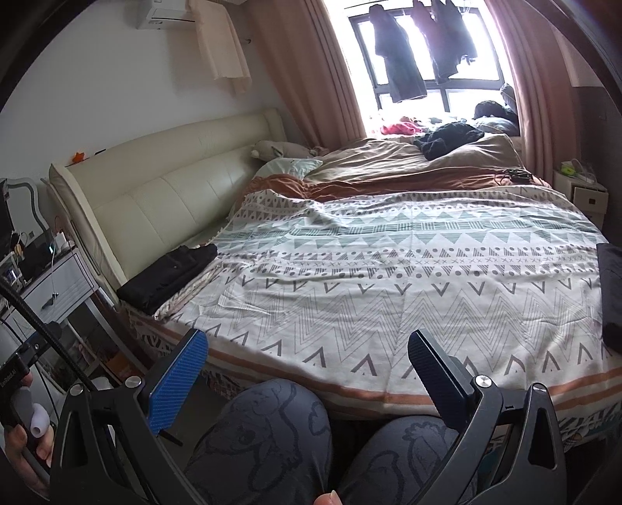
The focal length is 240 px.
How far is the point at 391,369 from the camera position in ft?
1.047

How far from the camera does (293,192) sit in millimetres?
1185

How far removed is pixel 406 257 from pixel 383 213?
0.329m

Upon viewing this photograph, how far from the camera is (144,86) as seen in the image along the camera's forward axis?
912 millimetres

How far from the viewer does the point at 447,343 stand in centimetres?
32.1

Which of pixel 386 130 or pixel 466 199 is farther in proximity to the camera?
pixel 386 130

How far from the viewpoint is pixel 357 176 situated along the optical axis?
3.937ft

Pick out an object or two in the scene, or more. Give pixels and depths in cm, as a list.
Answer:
- patterned bedspread (388, 279): 50.2 cm

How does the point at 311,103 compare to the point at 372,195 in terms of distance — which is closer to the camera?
the point at 372,195

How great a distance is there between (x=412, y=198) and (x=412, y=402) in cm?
81.0

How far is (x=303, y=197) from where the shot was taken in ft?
3.939

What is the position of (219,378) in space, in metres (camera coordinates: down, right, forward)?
(0.223, -0.181, 0.439)

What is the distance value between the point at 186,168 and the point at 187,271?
2.742 ft

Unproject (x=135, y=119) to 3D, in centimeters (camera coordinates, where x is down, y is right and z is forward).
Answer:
(-83.0, -97.7, 93.0)

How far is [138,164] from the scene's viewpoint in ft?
2.994

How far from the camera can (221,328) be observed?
490mm

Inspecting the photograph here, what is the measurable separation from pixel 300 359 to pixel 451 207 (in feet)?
2.416

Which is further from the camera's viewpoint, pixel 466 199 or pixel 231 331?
pixel 466 199
